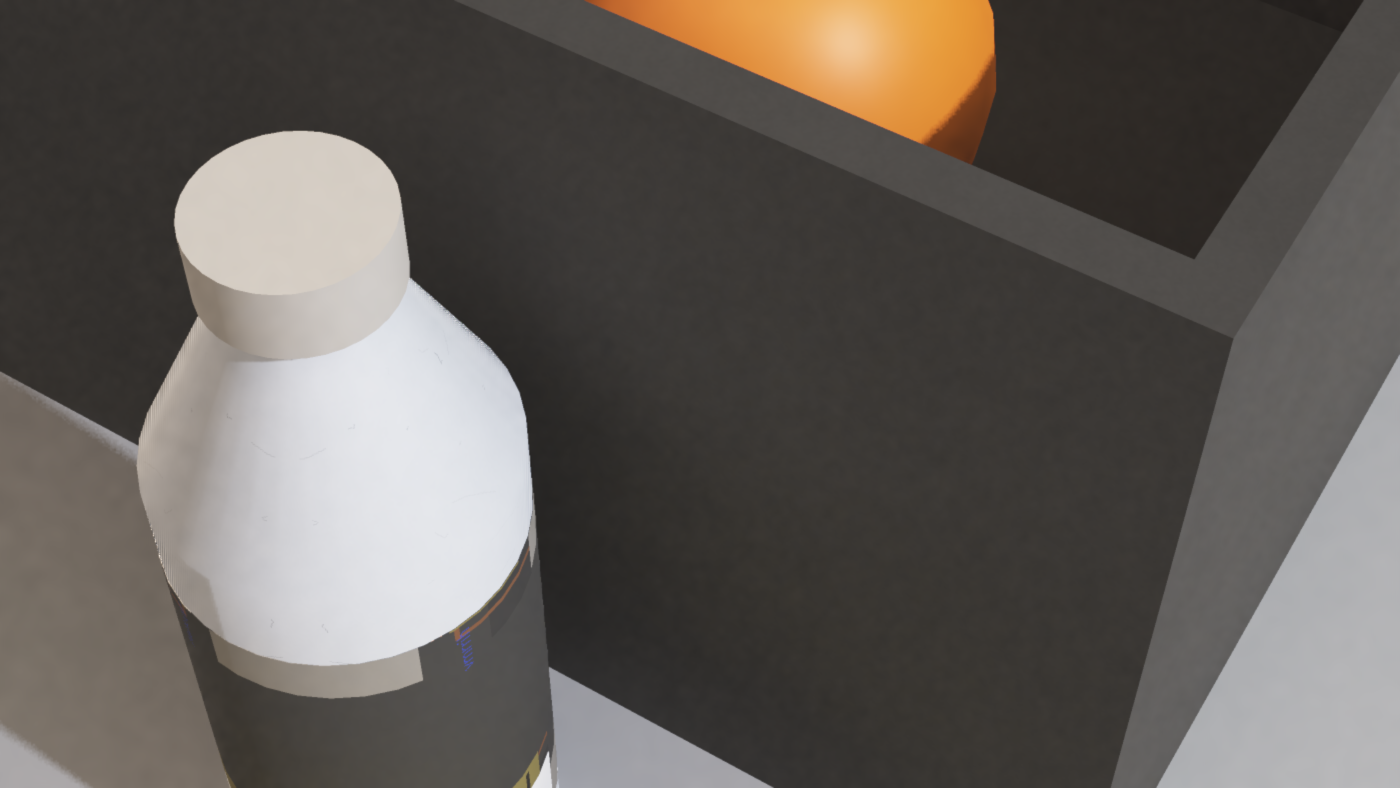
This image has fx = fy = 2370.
What's the straight distance from pixel 10,559 over to the bottle at 343,493? I need it in centimeters. No need to be exact. Number only.
18
Camera distance of the bottle at 343,493? I need it in centimeters. No need to be exact. Number only.
33
Can you measure pixel 608,1 to pixel 397,520? I need it in centimeters. No need to be exact. Number only.
11
Quick one: depth of pixel 938,331? I need it in centimeters. No need to be exact. Number only.
33
